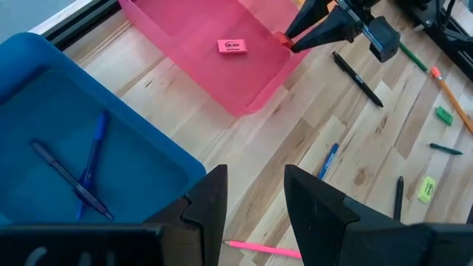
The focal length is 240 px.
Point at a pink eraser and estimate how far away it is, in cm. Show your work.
Pixel: (230, 46)
Opposite edges: (218, 46), (245, 46)
Apparent size = 245 - 218 = 27 px
Actual size ~ 4.6 cm
Distance from the camera = focal length * actual size / apparent size = 240 * 4.6 / 27 = 40.9 cm
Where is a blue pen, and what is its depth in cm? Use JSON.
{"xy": [330, 156], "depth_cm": 41.0}
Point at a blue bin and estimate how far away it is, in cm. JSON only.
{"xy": [55, 100], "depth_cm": 30.4}
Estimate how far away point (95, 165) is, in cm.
30.5
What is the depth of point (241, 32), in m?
0.407
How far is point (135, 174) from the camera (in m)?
0.317
